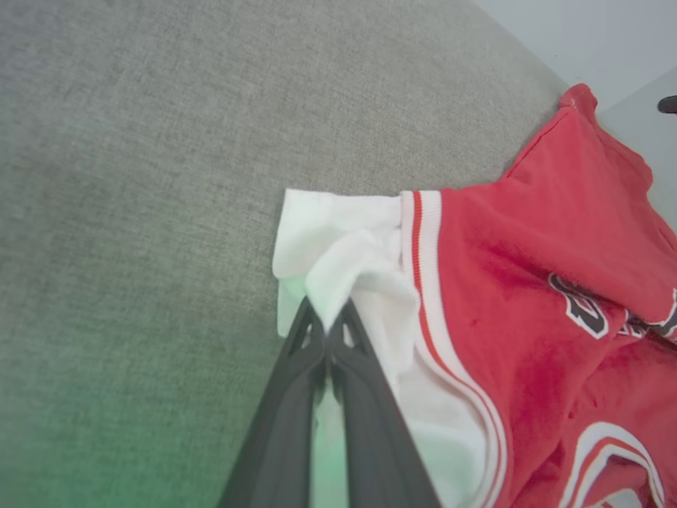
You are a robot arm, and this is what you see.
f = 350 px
Let me check the distance from the spot at pixel (46, 158) to the spot at pixel (194, 418). (in centimetres)
Answer:
About 8.2 cm.
I want to know how far the spot at pixel (202, 428) is from the camera. (in centimetres)
Answer:
About 9.7 cm.
Tell me how far it is between the spot at pixel (202, 428) and the spot at pixel (617, 327). (in centimetres)
Answer:
About 18.1 cm.
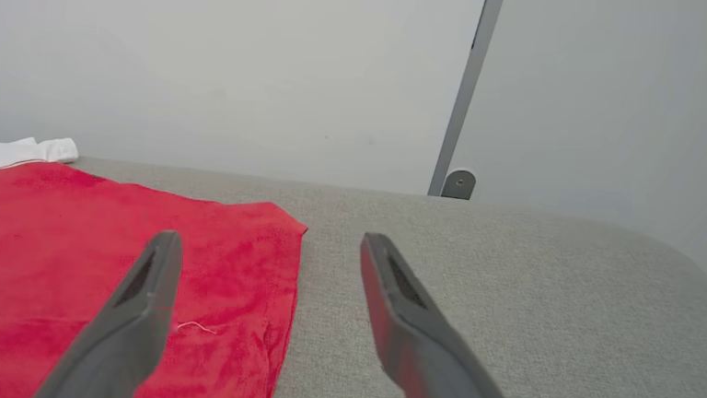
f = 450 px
Let me check the distance from the garment at (44, 251) to the spot at pixel (668, 1). (in centimetres)
Answer:
About 70.5 cm.
I want to know how far the spot at pixel (668, 1) is from the camera. (in centimetres)
Answer:
About 57.7 cm.
Tell me how far it is between the spot at pixel (550, 376) and the spot at pixel (554, 319). (in centimetres)
Answer:
About 5.1 cm.
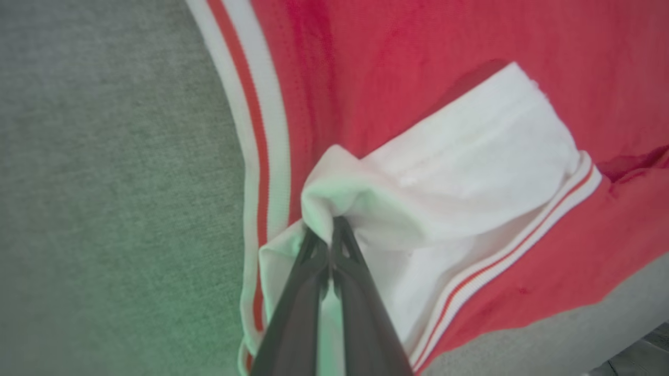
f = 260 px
Let me check the distance from the spot at pixel (268, 125) to the white sleeve at (450, 173). (in centimetres)
Answer:
About 6.9 cm.
I want to know how far the white sleeve at (450, 173) is from the camera. (in centimetres)
Answer:
About 9.8 cm.
Tell me how far it is between the spot at pixel (453, 107) and the spot at pixel (472, 62). (in centimetres)
Answer:
About 2.0 cm.
